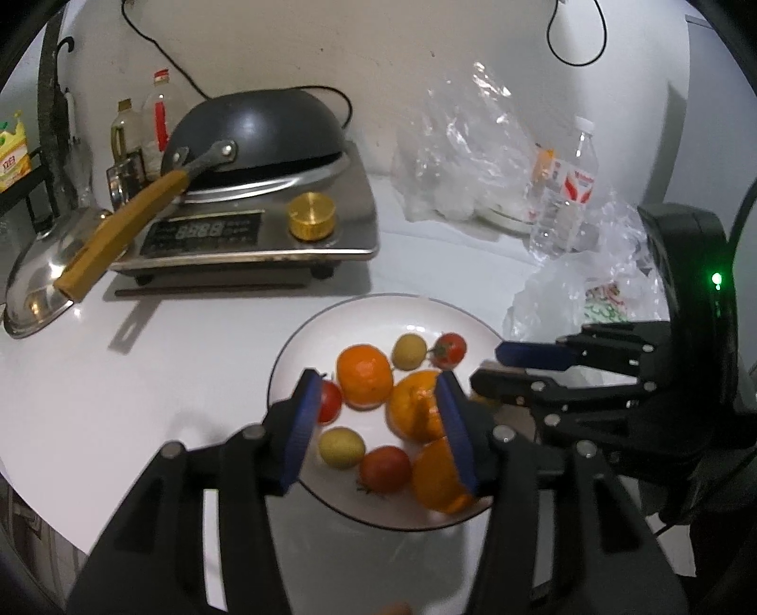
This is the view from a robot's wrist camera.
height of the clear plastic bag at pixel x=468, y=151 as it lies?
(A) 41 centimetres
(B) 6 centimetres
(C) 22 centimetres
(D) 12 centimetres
(C)
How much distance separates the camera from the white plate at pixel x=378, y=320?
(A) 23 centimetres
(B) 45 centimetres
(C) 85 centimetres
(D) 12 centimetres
(A)
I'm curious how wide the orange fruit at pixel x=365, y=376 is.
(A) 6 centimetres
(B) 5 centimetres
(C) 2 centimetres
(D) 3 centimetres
(D)
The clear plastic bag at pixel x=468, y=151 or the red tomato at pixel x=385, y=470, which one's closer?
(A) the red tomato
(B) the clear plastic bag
(A)
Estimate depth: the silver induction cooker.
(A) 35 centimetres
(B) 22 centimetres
(B)
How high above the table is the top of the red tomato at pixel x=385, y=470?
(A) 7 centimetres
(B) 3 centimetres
(B)
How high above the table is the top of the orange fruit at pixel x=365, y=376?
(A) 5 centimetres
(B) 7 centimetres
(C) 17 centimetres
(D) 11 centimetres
(A)
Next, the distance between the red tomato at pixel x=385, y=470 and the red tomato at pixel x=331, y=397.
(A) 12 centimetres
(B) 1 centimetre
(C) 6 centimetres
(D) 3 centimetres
(C)
